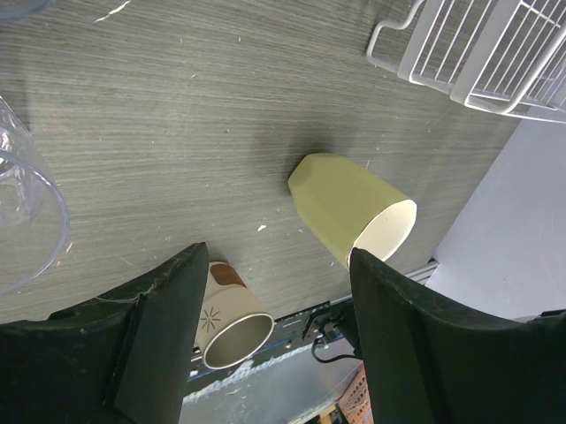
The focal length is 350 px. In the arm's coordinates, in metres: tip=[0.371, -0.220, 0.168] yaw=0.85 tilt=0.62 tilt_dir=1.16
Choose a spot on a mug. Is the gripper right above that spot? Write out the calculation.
Mug: at (240, 336)
Where the gripper would land: (158, 120)
Error right in the picture ≈ 0.019 m
Error up in the picture ≈ -0.229 m
Picture right, in the arm's axes = (cos(yaw), sin(yaw)) = (cos(0.85), sin(0.85)) = (0.660, 0.751)
Picture up, in the arm's axes = (-sin(yaw), cos(yaw)) = (-0.751, 0.660)
Move = error right * picture right + error up * picture up = 0.019 * (0.660, 0.751) + (-0.229) * (-0.751, 0.660) = (0.185, -0.137) m
Goal = tip + move = (0.371, -0.220) + (0.185, -0.137) = (0.556, -0.357) m
Distance to move = sqrt(0.185^2 + (-0.137)^2) = 0.230 m
Lined up (within 0.02 m)? 0.230 >= 0.02, so no
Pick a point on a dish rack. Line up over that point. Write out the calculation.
Dish rack: at (466, 39)
Where the gripper would land: (158, 120)
Error right in the picture ≈ 0.354 m
Error up in the picture ≈ 0.013 m
Picture right, in the arm's axes = (cos(yaw), sin(yaw)) = (cos(0.85), sin(0.85)) = (0.660, 0.751)
Picture up, in the arm's axes = (-sin(yaw), cos(yaw)) = (-0.751, 0.660)
Move = error right * picture right + error up * picture up = 0.354 * (0.660, 0.751) + 0.013 * (-0.751, 0.660) = (0.224, 0.274) m
Goal = tip + move = (0.371, -0.220) + (0.224, 0.274) = (0.595, 0.054) m
Distance to move = sqrt(0.224^2 + 0.274^2) = 0.354 m
Already lined up (within 0.02 m)? 0.354 >= 0.02, so no
